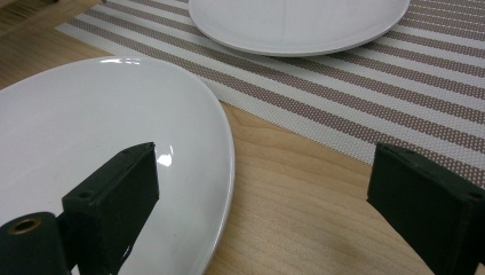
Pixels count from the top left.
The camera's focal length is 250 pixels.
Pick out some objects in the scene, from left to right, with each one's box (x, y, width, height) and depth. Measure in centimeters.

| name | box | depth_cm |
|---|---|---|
| white plate | [0, 57, 234, 218] | 17.7 |
| striped placemat | [57, 0, 428, 187] | 17.4 |
| white plate | [189, 0, 221, 56] | 22.6 |

